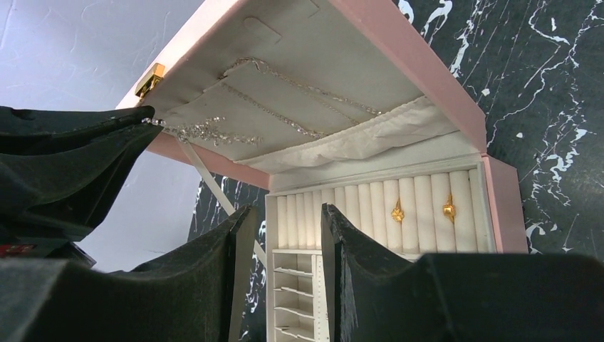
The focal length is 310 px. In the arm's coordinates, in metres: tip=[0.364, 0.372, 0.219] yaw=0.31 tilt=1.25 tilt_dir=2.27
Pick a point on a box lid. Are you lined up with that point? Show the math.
Box lid: at (315, 70)
Going straight down, the gripper lands at: (418, 218)
Gap right in the image ≈ 0.007 m, ignoring height (the point only appears left of the landing spot because of the viewpoint)
Gap up in the image ≈ 0.077 m
Image right, in the arm's axes = (cos(yaw), sin(yaw)) = (cos(0.31), sin(0.31)) = (0.952, 0.305)
Image up, in the arm's axes = (-sin(yaw), cos(yaw)) = (-0.305, 0.952)
Move = gap right × image right + gap up × image up = 0.007 × (0.952, 0.305) + 0.077 × (-0.305, 0.952) = (-0.017, 0.075) m
New position = tip + move = (0.364, 0.372) + (-0.017, 0.075) = (0.347, 0.447) m
Length of the move = √((-0.017)² + 0.075²) = 0.077 m
Lined up (within 0.02 m)? 0.077 ≥ 0.02, so no
